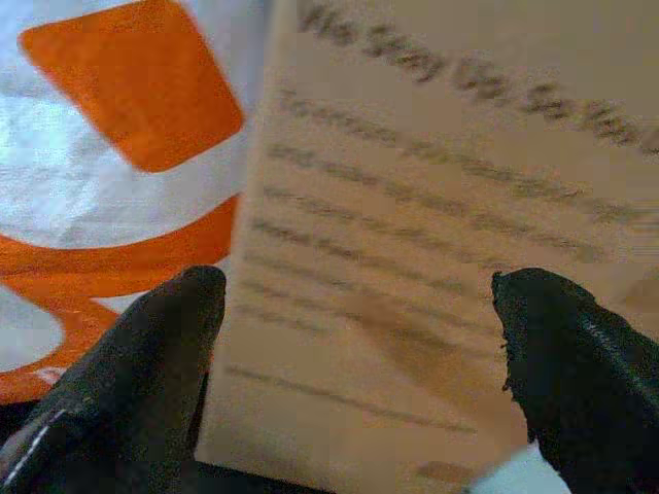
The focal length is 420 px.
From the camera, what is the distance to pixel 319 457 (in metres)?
0.285

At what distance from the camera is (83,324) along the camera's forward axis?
0.800 ft

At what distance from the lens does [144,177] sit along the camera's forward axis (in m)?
0.191

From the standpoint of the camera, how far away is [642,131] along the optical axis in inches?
4.89

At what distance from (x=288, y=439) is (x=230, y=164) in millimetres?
186

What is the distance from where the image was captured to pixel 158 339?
6.8 cm

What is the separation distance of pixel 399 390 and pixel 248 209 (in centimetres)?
12.8

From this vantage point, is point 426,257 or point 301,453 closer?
point 426,257

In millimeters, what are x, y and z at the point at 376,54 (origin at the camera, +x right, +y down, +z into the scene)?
(14, -54, 119)

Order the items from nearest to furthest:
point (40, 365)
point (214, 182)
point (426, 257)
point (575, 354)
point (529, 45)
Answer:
point (575, 354), point (529, 45), point (426, 257), point (214, 182), point (40, 365)

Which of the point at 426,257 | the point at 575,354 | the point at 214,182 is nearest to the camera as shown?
the point at 575,354

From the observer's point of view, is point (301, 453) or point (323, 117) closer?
point (323, 117)

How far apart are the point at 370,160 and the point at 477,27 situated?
4.9 cm

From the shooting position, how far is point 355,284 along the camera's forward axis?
0.176 m

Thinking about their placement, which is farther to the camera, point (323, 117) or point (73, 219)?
point (73, 219)

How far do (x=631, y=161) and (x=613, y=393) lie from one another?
0.321ft

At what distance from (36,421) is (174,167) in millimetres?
153

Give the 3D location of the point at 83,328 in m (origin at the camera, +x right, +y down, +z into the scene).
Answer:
(-0.144, 0.052, 0.246)

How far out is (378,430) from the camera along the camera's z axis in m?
0.252

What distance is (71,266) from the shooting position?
0.706 ft

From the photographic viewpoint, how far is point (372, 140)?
136mm

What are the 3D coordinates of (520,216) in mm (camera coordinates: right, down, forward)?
(68, -9, 146)

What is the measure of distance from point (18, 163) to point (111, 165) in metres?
0.037
